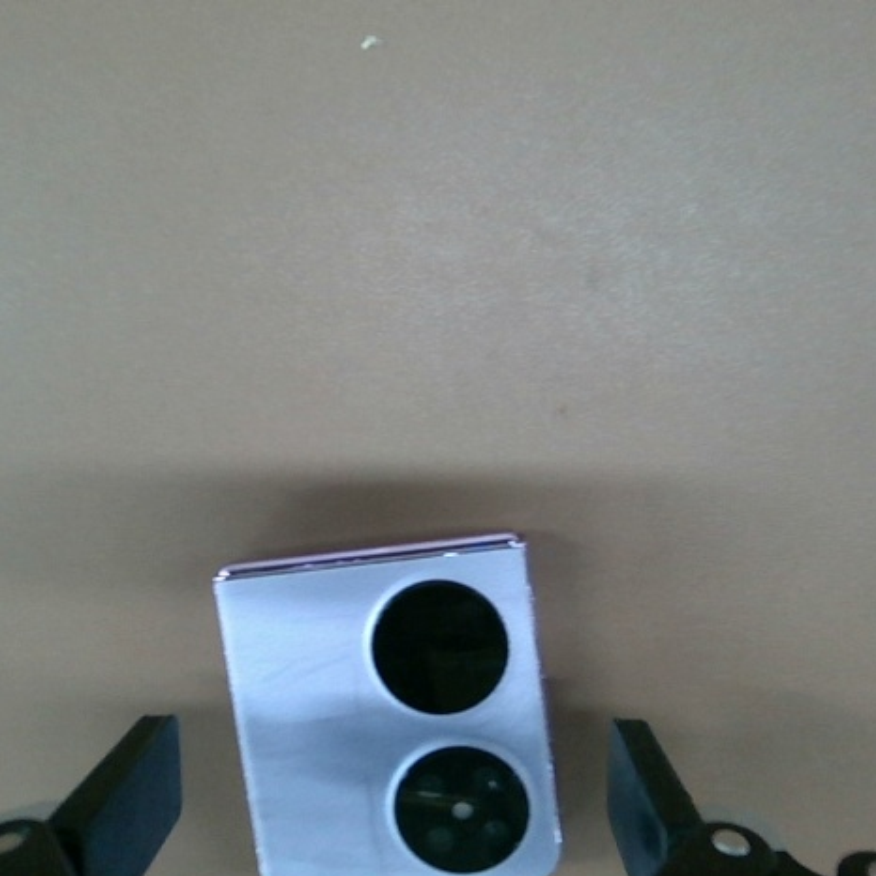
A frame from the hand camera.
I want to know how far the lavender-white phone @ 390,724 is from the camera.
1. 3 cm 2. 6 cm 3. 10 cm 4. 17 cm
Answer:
4.
